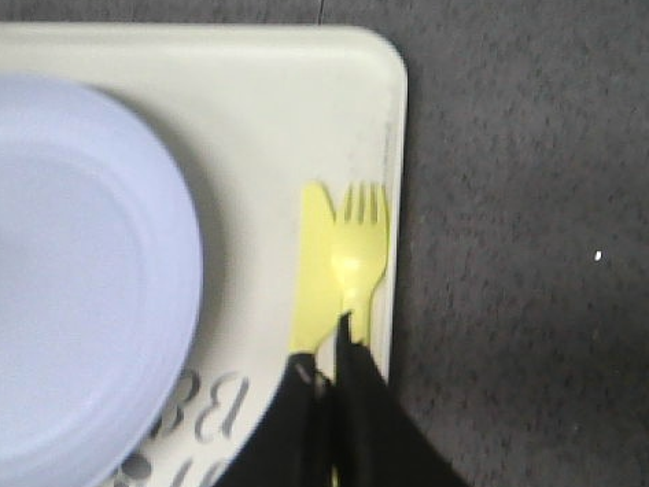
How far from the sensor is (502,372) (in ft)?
0.95

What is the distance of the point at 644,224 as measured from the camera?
29.9cm

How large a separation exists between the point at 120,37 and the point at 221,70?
0.06m

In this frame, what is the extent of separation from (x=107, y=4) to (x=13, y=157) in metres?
0.10

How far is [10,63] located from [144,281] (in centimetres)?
14.8

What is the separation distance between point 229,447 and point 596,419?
0.15 m

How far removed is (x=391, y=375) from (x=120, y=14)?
9.38 inches

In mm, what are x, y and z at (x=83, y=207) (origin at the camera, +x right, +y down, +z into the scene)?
(-119, -18, 333)

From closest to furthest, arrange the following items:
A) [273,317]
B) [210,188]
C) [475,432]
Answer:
[475,432] → [273,317] → [210,188]

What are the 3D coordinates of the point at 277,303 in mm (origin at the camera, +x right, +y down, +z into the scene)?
(-21, 27, 308)

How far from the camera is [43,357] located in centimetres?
31.5

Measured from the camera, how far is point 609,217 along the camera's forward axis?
11.88 inches

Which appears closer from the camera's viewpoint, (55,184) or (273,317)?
(273,317)

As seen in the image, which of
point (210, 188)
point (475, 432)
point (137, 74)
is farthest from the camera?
point (137, 74)

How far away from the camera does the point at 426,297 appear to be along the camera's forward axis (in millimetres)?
302

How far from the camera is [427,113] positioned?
1.068 ft

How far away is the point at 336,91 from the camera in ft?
1.08

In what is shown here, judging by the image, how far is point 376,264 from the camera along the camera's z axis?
0.30m

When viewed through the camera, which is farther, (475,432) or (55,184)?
(55,184)

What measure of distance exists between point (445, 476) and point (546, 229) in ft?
0.80

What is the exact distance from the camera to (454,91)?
0.33m

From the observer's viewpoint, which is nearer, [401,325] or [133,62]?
[401,325]

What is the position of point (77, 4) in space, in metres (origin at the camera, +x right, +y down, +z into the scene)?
(-0.136, -0.131, 0.368)
